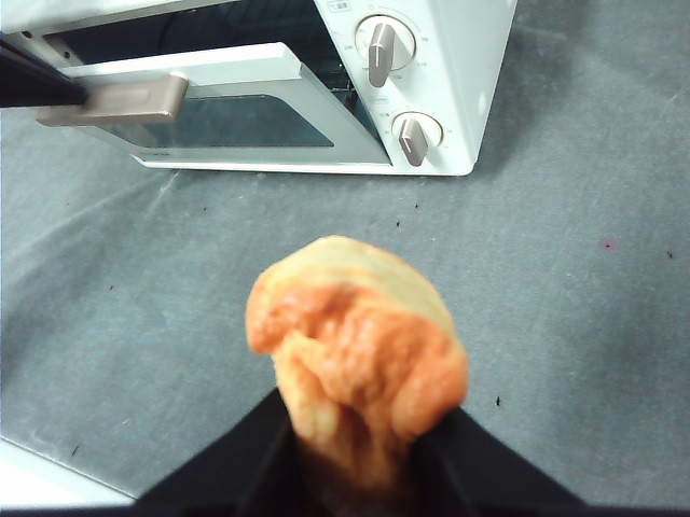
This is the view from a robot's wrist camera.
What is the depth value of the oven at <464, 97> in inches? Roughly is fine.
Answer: approx. 13 in
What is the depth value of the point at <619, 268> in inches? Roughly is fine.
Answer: approx. 13 in
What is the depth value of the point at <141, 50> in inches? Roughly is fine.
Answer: approx. 19 in
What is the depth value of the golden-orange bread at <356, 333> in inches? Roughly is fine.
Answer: approx. 3 in
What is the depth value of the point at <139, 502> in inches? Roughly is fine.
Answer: approx. 3 in
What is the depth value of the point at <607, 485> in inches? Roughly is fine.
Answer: approx. 11 in
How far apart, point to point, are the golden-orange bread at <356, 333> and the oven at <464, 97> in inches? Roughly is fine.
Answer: approx. 11 in
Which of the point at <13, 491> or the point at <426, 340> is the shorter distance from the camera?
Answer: the point at <426, 340>
